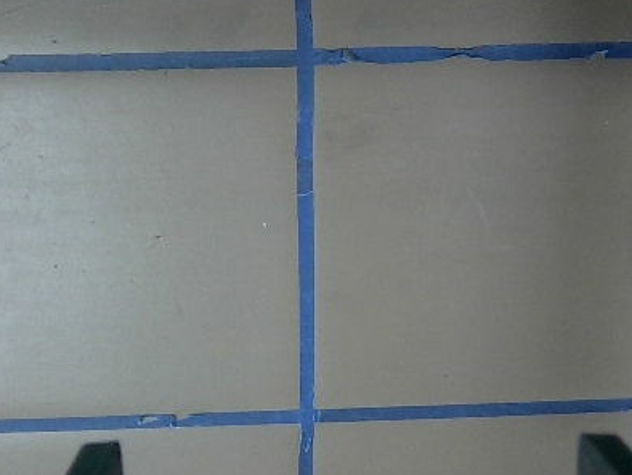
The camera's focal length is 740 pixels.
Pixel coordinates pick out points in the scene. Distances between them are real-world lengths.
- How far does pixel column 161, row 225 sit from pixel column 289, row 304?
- 96 mm
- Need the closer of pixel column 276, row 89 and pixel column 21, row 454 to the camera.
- Pixel column 276, row 89
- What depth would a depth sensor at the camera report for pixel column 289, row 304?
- 483 mm
